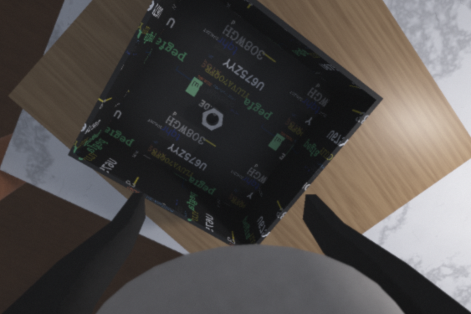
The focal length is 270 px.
sideways and up-down end effector shift to the bin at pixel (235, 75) - 26 millimeters to the right and 55 millimeters up.
fingertips → the nut - 220 millimeters.
jaw tip to the spot at pixel (288, 118) distance - 251 millimeters.
finger alignment to the spot at pixel (206, 42) - 11 millimeters to the left and 95 millimeters up.
the spot at pixel (227, 52) left-right relation to gripper - Right.
the bin forward offset from the fingertips along the approach axis - 228 millimeters.
